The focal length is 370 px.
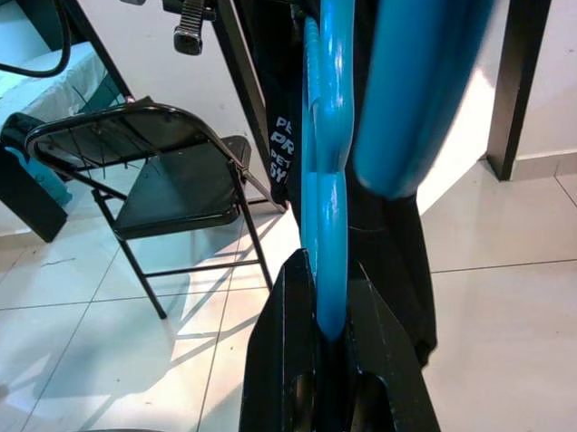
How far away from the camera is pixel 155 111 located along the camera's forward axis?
0.711 metres

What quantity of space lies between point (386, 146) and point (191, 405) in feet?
3.437

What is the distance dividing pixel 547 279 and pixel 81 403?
130.9cm

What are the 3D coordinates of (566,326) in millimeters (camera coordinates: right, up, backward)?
(650, -259, -857)

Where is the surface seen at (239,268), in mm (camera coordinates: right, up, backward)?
(-163, -176, -1233)

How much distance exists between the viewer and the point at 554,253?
979 millimetres

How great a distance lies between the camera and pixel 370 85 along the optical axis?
7.8 centimetres

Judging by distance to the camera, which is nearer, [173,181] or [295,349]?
[295,349]

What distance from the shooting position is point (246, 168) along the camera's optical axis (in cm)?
98.9

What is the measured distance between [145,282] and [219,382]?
0.358 meters

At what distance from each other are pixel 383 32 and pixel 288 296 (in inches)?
2.25

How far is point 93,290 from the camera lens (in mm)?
1343

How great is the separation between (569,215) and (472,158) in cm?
36.3

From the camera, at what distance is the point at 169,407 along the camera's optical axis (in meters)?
0.967

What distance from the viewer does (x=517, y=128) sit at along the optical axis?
3.604 feet

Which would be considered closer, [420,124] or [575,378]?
[420,124]

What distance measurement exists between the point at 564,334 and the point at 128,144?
1083 millimetres

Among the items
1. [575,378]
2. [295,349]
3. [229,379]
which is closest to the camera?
[295,349]

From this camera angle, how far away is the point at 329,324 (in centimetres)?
7.2

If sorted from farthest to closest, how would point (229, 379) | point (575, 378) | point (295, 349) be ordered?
point (229, 379) → point (575, 378) → point (295, 349)

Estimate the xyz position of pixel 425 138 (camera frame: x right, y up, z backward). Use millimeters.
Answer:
(30, 17, -78)

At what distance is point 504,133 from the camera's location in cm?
115.4
